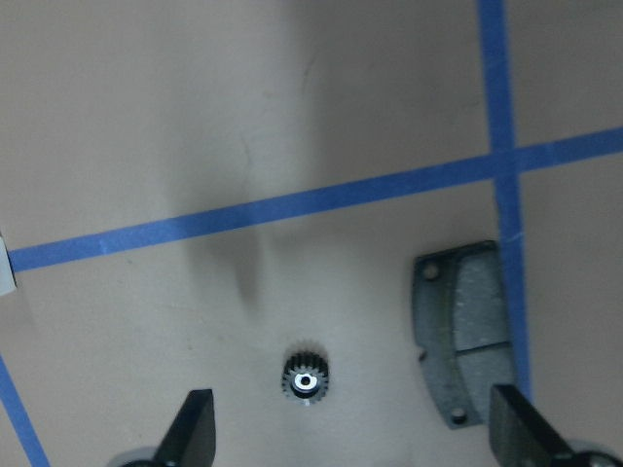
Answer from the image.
Between pixel column 209, row 315 and pixel column 564, row 52, which is further from where the shot was taken? pixel column 209, row 315
What's the range from the camera to pixel column 327, row 143? Round it. Write numbers in words. eighteen centimetres
Which is closer to where the photo was taken from, pixel column 131, row 55 or pixel column 568, row 353? pixel column 131, row 55
Quick one: depth of pixel column 358, row 401? Round it. Write numbers in words. twenty-one centimetres
Let me check the distance from pixel column 365, row 225 to pixel column 209, row 315. Round it. Write numbers in words. eight centimetres
